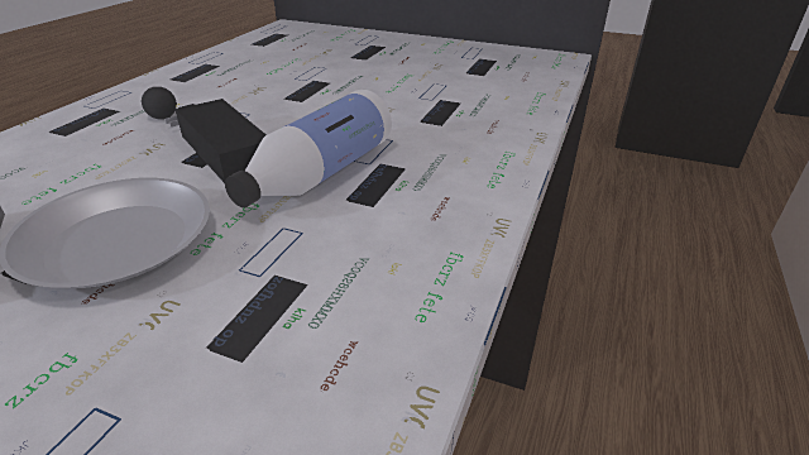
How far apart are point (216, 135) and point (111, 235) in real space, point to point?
0.146 metres

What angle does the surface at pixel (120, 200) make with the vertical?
55°

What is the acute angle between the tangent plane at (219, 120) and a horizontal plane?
0°

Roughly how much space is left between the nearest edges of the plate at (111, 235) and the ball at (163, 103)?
0.173 metres

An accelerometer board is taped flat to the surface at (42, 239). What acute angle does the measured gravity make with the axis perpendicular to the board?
35°

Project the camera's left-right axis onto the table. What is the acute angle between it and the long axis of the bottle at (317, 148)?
58°

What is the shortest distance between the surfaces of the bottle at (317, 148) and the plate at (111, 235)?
0.018 metres

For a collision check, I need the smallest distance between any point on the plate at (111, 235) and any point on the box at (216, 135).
0.038 metres

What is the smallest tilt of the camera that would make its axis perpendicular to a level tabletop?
55°

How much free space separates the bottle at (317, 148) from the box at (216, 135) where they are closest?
0.012 metres

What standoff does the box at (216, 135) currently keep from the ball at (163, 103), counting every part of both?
0.050 metres

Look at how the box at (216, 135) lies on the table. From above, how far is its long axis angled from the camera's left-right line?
53°

